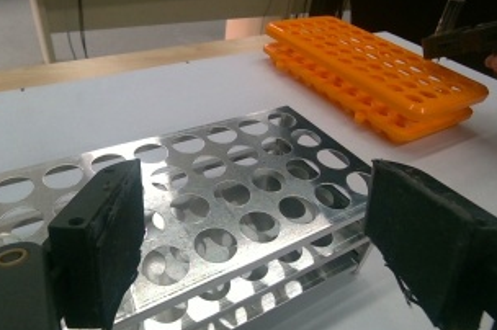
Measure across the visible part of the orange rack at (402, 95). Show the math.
True span: about 23.9 cm
Edge pixels: (269, 34), (457, 122)
Apparent span = sqrt((457 - 269)^2 + (122 - 34)^2) = 208 px
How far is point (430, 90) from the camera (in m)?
0.350
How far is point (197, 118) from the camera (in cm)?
36.5
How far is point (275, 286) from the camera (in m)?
0.178
